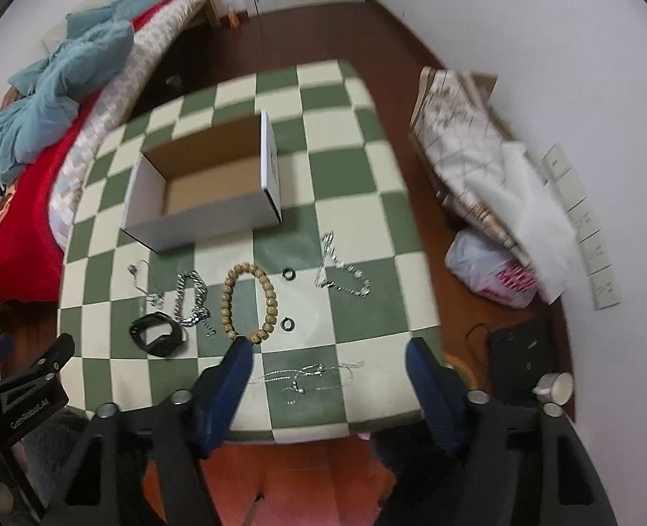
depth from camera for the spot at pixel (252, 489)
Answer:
57.3 cm
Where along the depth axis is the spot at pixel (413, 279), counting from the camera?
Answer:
28.4 cm
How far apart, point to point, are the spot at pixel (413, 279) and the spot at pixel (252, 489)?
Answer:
75.5 cm
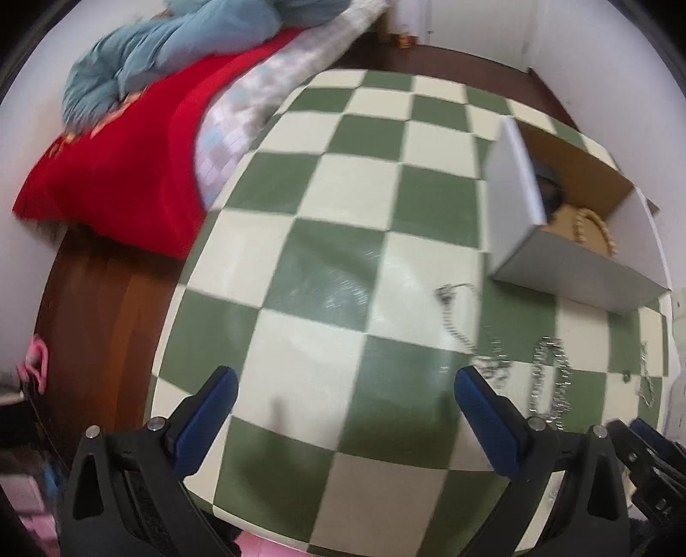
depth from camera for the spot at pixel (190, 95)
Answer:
24.9 cm
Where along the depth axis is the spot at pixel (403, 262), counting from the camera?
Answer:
18.9 cm
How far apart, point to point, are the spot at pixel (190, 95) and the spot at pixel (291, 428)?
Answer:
42.5 cm
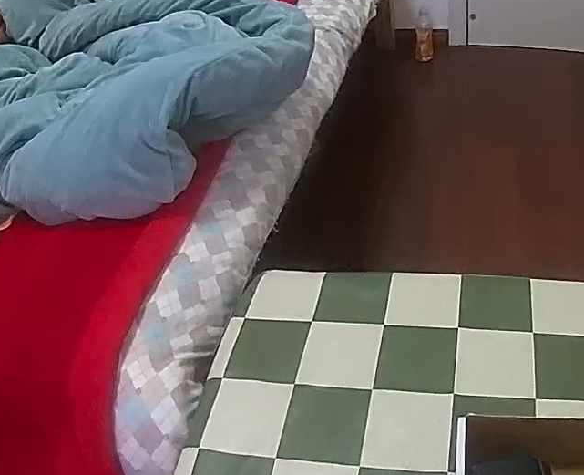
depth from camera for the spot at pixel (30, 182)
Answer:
72.4 cm
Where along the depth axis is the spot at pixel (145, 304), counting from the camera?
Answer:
61.7 cm
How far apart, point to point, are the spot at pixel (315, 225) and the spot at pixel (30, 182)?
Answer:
86.9 cm
